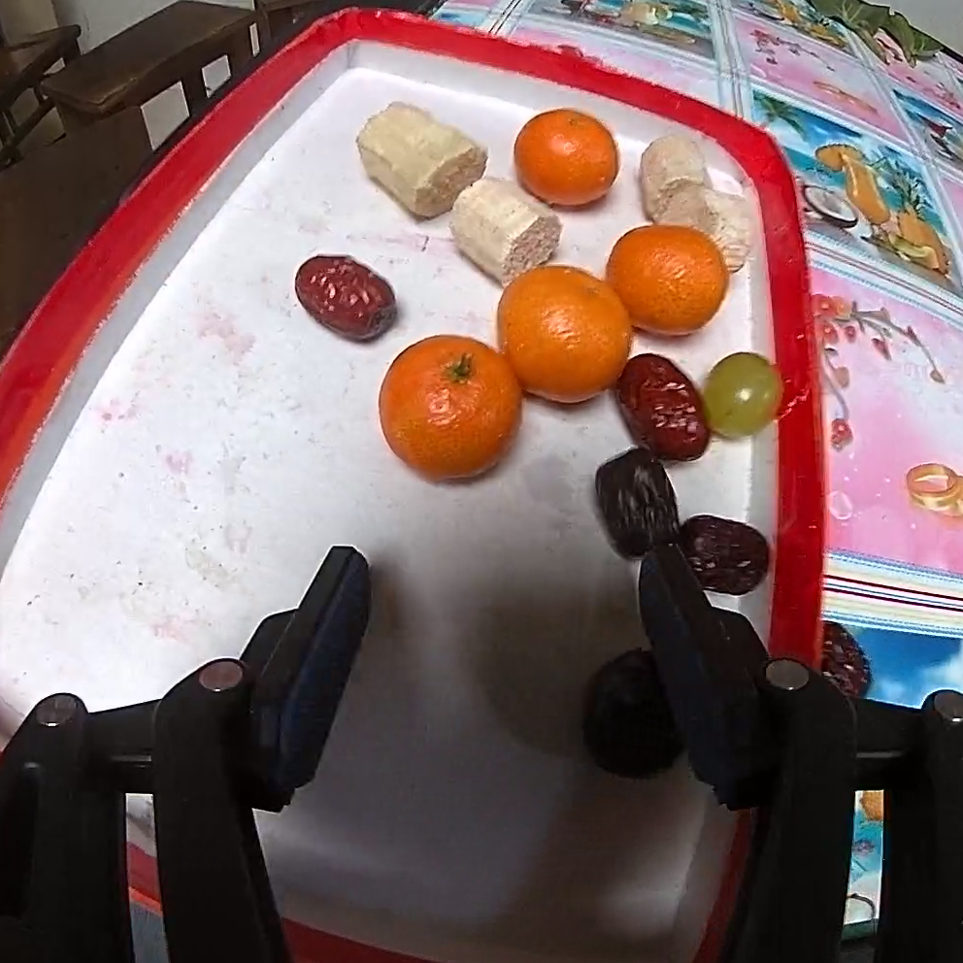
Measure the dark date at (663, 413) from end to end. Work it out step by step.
Actual size ~ 3.0 cm
Opposite edges: (640, 354), (682, 460)
Apparent size = sqrt((682 - 640)**2 + (460 - 354)**2) = 114 px
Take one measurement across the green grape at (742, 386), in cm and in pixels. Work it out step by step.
Actual size ~ 2.4 cm
Opposite edges: (742, 352), (742, 436)
Apparent size = 436 - 352 = 84 px
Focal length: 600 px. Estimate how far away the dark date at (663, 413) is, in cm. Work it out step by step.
Distance = focal length * actual size / apparent size = 600 * 3.0 / 114 = 15.8 cm
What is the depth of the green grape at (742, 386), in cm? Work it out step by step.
Distance = focal length * actual size / apparent size = 600 * 2.4 / 84 = 17.1 cm
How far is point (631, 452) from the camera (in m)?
0.15
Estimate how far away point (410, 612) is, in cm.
13.1
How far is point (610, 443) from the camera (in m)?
0.16
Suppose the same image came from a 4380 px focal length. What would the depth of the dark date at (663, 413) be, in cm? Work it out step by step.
Distance = focal length * actual size / apparent size = 4380 * 3.0 / 114 = 115.3 cm
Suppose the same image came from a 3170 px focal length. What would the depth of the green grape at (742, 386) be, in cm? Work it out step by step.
Distance = focal length * actual size / apparent size = 3170 * 2.4 / 84 = 90.6 cm
